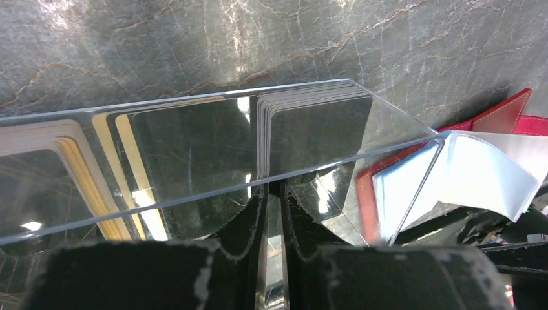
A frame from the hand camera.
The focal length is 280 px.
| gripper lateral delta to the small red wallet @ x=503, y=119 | right: 188 mm |
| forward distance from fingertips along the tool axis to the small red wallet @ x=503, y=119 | 87 mm |
